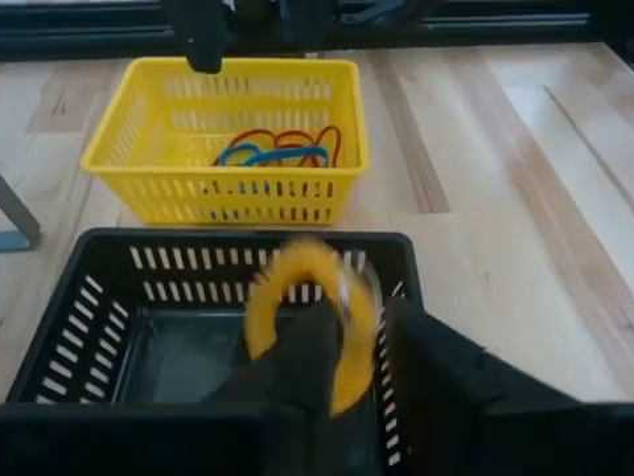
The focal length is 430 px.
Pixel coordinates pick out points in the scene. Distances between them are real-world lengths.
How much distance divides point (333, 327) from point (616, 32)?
1.644 ft

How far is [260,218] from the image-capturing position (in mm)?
266

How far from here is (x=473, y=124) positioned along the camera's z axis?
345mm

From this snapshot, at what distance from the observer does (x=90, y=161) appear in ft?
0.75

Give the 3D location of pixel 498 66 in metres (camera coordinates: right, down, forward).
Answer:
(0.173, -0.162, 0.402)

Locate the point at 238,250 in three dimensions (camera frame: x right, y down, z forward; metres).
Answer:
(-0.038, 0.006, 0.208)

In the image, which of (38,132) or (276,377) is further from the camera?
(38,132)

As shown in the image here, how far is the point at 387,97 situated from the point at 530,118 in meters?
0.12

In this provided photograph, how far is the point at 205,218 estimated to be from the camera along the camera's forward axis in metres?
0.27

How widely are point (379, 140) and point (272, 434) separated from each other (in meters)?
0.32

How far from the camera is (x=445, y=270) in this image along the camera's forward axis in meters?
0.26

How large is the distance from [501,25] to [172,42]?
1.041 ft

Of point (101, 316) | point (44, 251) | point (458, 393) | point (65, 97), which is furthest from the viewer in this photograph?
point (65, 97)

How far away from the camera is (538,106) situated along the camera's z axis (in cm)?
36.3

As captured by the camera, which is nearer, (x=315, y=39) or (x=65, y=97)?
(x=315, y=39)

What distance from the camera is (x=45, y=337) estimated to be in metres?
0.17

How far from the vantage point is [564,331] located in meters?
0.23

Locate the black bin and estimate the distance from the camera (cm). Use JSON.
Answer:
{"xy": [98, 324], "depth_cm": 20.1}
